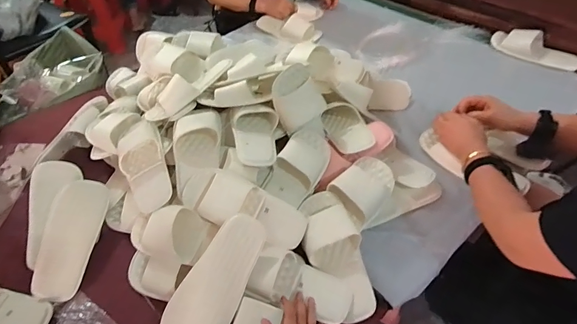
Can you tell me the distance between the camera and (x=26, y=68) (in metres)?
1.050

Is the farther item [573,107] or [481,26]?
[481,26]

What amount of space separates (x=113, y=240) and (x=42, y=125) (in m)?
0.504

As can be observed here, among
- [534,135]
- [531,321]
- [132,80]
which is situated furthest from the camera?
[132,80]

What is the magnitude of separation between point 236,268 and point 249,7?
100.3cm

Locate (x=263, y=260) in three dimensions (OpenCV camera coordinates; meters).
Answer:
(-0.045, 0.162, 0.606)

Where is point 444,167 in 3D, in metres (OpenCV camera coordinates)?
(0.330, 0.011, 0.823)

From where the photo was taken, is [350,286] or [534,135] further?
[534,135]

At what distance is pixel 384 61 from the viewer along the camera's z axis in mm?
1091

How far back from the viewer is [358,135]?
795mm

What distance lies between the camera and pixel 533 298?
0.644m

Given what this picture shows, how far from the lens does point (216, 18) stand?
57.27 inches

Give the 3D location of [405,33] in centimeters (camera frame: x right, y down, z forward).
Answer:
(36.6, -41.2, 119.4)

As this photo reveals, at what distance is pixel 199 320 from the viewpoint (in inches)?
22.24

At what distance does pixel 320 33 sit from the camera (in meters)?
1.197

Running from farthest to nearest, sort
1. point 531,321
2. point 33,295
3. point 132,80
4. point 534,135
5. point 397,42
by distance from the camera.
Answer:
point 397,42, point 132,80, point 534,135, point 531,321, point 33,295

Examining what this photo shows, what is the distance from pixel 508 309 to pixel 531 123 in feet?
1.234

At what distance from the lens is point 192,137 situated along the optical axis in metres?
0.741

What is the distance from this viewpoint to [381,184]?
71.7 centimetres

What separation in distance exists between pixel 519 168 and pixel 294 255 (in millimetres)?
550

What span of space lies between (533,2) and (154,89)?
1.119 m

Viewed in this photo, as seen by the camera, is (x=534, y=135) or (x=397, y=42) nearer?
(x=534, y=135)

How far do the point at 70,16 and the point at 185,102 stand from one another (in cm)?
145.4
